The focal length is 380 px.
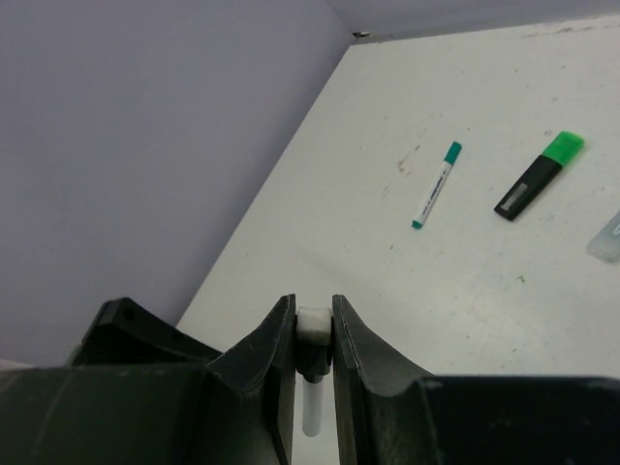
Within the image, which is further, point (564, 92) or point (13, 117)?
point (13, 117)

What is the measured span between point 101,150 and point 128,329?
49.8 cm

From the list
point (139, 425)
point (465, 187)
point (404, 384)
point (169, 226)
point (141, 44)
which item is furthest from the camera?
point (169, 226)

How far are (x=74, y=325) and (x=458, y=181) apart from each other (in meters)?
0.678

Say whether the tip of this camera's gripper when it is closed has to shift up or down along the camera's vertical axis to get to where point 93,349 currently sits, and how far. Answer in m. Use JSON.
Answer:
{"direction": "down", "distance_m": 0.045}

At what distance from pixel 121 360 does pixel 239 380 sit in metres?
0.199

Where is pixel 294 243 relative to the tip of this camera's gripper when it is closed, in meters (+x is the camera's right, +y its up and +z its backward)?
(-0.037, 0.010, -0.468)

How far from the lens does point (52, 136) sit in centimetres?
57.0

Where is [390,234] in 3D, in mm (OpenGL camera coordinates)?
(95, 5, -497)

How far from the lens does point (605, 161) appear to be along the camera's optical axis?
36.3 centimetres

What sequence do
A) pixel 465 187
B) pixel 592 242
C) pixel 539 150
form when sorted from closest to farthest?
pixel 592 242 → pixel 539 150 → pixel 465 187

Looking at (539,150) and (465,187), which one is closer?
(539,150)

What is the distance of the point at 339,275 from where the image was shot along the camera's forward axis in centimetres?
52.4

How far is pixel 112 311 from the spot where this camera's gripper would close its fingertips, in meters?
0.145

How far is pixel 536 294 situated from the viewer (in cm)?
35.3

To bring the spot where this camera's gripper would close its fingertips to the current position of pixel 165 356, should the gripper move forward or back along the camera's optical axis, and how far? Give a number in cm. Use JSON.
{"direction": "forward", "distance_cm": 8.4}

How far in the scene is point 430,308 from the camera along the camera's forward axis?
41.6cm

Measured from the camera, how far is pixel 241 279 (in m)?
0.670

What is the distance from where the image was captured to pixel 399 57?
0.650m

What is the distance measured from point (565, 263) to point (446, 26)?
0.457m

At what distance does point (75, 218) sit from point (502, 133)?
64.9 cm

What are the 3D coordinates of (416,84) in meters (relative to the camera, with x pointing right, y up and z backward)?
(0.153, 0.239, -0.590)

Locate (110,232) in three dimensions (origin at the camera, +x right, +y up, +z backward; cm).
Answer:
(-36.1, 1.0, -66.0)

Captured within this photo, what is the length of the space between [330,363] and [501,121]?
17.16 inches

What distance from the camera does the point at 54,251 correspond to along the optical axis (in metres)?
0.618

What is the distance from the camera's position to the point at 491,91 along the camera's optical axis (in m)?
0.490

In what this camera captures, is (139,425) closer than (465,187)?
Yes
